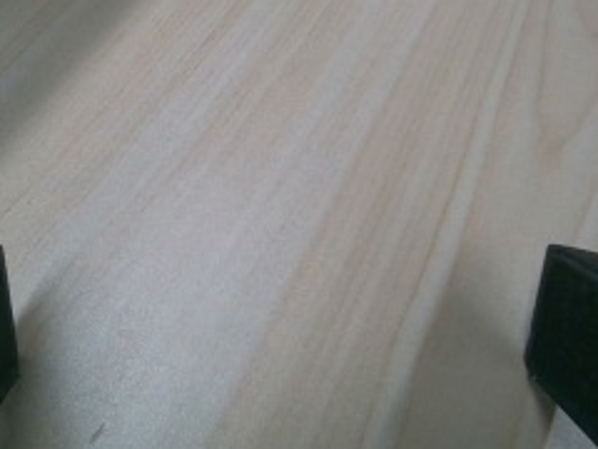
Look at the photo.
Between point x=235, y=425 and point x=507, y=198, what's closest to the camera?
point x=235, y=425
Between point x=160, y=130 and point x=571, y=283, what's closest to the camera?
point x=571, y=283
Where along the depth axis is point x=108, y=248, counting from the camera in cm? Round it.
approximately 10 cm
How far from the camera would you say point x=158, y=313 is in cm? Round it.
approximately 10 cm
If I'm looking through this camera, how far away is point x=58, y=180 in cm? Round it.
approximately 11 cm
